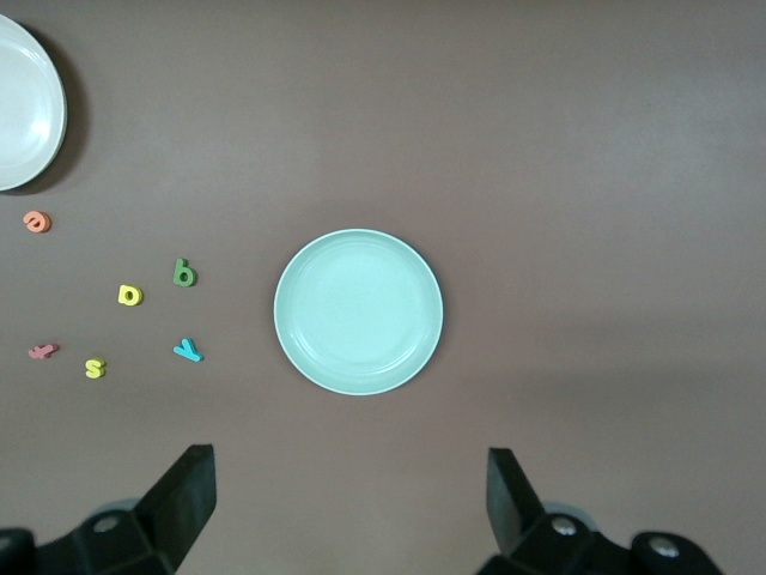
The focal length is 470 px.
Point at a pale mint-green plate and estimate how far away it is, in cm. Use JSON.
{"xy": [357, 302], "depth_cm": 56.1}
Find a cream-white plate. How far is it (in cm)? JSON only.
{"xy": [32, 102], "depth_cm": 53.5}
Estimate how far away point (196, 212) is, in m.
0.56
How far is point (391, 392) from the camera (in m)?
0.58
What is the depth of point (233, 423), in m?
0.60
